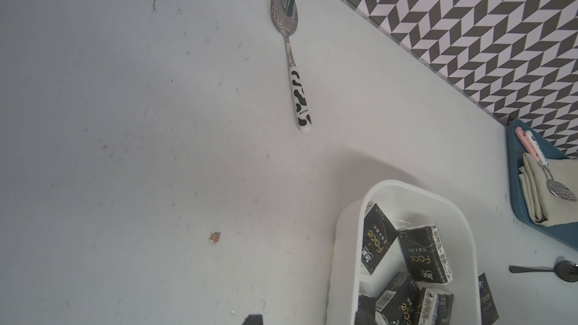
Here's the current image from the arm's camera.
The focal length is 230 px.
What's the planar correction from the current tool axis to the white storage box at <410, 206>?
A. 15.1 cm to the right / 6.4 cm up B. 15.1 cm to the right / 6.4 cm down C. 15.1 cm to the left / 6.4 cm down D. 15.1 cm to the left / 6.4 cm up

B.

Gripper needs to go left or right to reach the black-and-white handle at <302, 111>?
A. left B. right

B.

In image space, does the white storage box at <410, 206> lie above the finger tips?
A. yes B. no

A.

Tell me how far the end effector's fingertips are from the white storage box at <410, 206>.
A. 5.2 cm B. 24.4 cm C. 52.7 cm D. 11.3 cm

B.

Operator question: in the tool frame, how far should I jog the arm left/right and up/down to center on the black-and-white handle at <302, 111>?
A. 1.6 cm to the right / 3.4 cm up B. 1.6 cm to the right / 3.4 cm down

A.

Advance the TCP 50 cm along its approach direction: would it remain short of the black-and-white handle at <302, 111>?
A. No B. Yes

A.

